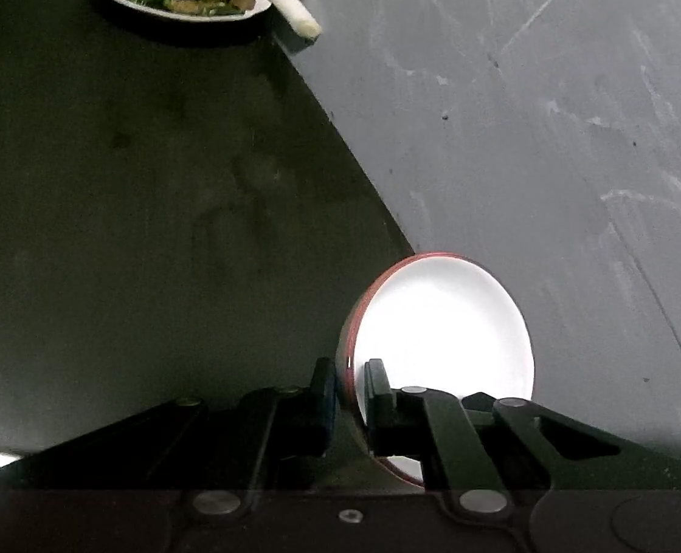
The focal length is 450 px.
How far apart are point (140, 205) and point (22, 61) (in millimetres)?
169

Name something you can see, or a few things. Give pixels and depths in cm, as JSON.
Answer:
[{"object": "dark counter", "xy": [71, 207], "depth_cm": 23.6}, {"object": "grey marbled wall", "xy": [587, 56], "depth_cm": 21.8}]

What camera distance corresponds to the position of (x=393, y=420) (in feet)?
0.336

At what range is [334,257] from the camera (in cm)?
31.9

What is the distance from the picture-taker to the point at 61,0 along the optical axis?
11.60 inches

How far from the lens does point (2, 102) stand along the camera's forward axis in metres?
0.234

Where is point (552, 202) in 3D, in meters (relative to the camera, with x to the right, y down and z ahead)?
(0.138, -0.047, 0.269)

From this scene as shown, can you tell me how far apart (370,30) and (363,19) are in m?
0.013

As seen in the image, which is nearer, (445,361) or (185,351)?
(445,361)

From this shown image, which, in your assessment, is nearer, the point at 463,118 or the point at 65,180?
the point at 65,180

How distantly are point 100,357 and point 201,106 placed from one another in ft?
0.680

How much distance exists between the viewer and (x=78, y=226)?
23.4cm

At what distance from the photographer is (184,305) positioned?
0.248 metres

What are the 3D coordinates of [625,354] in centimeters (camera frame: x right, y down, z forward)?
(18.9, 5.4, 25.4)

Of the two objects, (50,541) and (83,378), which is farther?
(83,378)

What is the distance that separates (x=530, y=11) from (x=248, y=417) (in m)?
0.281

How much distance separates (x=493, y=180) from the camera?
0.297m

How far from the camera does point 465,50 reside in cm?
27.8
